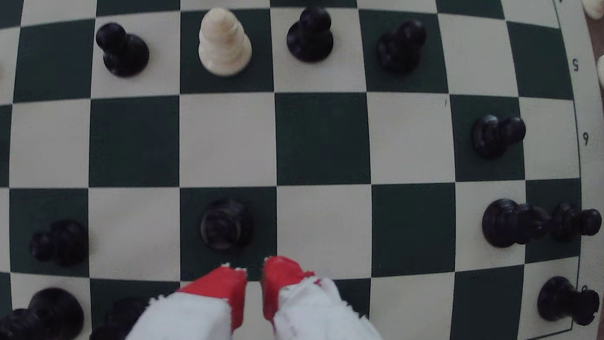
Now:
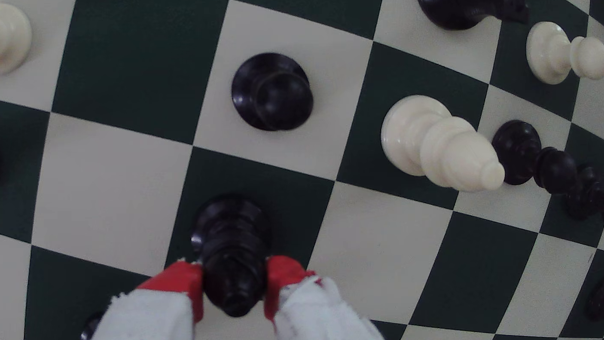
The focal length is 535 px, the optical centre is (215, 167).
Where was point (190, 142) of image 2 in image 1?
[87, 98]
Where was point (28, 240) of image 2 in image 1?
[7, 184]
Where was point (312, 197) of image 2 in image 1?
[165, 110]
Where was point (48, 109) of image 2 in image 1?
[11, 102]
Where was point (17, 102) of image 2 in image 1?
out of view
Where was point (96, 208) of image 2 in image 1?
[43, 152]
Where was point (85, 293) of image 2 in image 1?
[43, 213]
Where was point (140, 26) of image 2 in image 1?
[51, 46]
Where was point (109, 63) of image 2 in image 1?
[39, 69]
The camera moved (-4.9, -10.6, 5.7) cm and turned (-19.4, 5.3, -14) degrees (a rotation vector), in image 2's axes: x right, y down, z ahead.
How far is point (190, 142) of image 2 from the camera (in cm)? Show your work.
Same point in image 1: (87, 98)
Lens distortion: small
Without the rotation = (87, 98) rotated by (19.4, -5.3, 14) degrees = (62, -148)
Parallax in y = -148 - 142 = -290 px
Pixels from centre = -148 - 167 = -315 px
Depth = (focal length * move down - pixels from centre * move ahead) / parallax = (535 * (-10.6) - (-315) * 5.7) / (-290) = (-5671 - (-1795.5)) / (-290) = -3875.5 / (-290) = 13.4 cm
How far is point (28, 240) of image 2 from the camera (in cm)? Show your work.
Same point in image 1: (7, 184)
Lens distortion: too large to triangulate
Depth: about 13.7 cm
